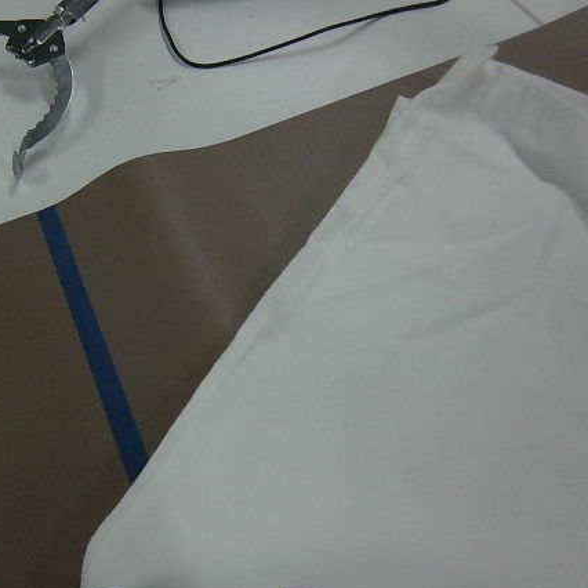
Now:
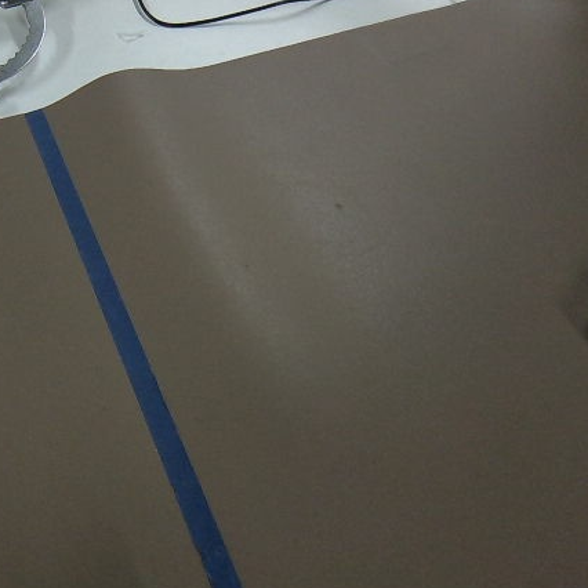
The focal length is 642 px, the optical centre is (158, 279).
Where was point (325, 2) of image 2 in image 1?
[372, 22]
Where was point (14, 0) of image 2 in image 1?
[41, 58]
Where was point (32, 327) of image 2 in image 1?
[42, 469]
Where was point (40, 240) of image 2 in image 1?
[51, 363]
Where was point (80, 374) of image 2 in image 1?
[92, 526]
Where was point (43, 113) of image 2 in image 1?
[56, 211]
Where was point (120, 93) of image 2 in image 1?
[136, 182]
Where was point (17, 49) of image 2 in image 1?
[47, 108]
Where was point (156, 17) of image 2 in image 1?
[188, 58]
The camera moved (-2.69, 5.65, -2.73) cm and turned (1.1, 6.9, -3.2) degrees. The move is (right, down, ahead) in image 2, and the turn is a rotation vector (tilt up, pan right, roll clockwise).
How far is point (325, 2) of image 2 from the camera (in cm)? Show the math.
Same point in image 1: (372, 22)
Lens distortion: small
Corrected for the turn = (372, 22) rotated by (-1.1, -6.9, 3.2) degrees = (301, 54)
Parallax in y = 54 - 2 = 52 px
Pixels from centre = 54 - 279 = -225 px
Depth = (focal length × move down - pixels from centre × move ahead) / parallax = (642 × 5.65 - (-225) × (-2.73)) / 52 = (3627.3 - 614.25) / 52 = 3013.05 / 52 = 57.9 cm
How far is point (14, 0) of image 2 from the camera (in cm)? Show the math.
Same point in image 1: (41, 58)
Lens distortion: small
Corrected for the turn = (41, 58) rotated by (-1.1, -6.9, 3.2) degrees = (-27, 57)
Parallax in y = 57 - 0 = 57 px
Pixels from centre = 57 - 279 = -222 px
Depth = (focal length × move down - pixels from centre × move ahead) / parallax = (642 × 5.65 - (-222) × (-2.73)) / 57 = (3627.3 - 606.06) / 57 = 3021.24 / 57 = 53.0 cm
